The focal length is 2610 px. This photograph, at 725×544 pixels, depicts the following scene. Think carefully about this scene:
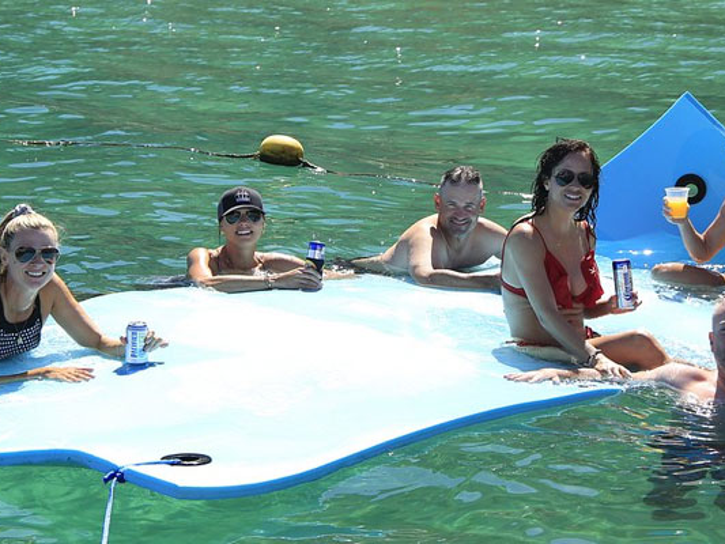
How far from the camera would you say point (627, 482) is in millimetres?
11819

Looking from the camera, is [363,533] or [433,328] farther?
[433,328]

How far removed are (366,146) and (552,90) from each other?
5.02m

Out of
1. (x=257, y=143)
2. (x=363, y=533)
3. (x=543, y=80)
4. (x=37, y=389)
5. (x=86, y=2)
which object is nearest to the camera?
(x=363, y=533)

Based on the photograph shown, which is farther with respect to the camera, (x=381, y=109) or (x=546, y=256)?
(x=381, y=109)

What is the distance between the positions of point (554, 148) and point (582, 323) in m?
1.03

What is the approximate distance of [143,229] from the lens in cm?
2099

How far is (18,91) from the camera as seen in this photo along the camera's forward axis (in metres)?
32.1

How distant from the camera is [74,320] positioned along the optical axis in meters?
14.4

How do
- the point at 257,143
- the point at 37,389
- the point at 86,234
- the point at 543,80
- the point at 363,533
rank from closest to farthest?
the point at 363,533, the point at 37,389, the point at 86,234, the point at 257,143, the point at 543,80

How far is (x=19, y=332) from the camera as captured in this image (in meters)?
13.9

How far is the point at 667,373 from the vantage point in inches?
542

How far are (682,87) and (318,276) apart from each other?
15.1 meters

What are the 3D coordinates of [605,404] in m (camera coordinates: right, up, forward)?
(1.28, -0.70, 13.70)

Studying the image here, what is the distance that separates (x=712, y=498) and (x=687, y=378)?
85.0 inches

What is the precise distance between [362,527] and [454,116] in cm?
1927

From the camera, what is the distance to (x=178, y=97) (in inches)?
1265

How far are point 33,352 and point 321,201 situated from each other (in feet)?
28.2

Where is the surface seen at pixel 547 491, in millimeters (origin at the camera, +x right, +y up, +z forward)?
(827, -982, 11686)

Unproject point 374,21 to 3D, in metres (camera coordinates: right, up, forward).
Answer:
(0.19, 4.00, 41.62)

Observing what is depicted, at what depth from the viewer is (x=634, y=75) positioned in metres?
33.2

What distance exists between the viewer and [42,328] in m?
15.3

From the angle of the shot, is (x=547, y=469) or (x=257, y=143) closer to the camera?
(x=547, y=469)
